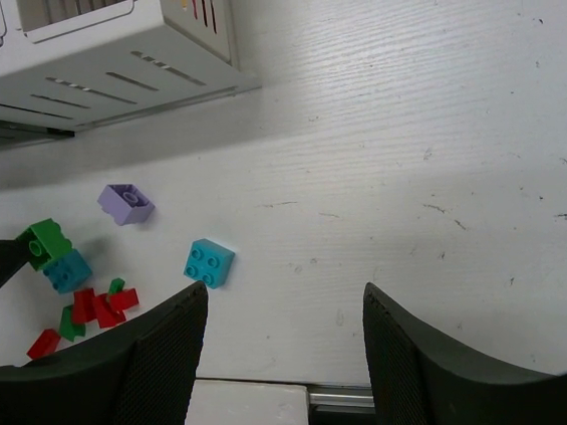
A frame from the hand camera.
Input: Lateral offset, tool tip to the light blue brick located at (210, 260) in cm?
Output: left 7.0 cm
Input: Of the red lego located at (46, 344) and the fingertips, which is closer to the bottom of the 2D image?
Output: the red lego located at (46, 344)
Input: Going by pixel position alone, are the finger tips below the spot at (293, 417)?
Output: no
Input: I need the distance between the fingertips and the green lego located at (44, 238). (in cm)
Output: about 25.6 cm
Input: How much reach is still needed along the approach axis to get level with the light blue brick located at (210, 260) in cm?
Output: about 11.7 cm
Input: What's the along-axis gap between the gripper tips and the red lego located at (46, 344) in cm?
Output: about 9.5 cm
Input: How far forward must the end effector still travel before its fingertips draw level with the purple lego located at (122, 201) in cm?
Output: about 15.5 cm
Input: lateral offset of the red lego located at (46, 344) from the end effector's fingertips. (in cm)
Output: left 26.0 cm
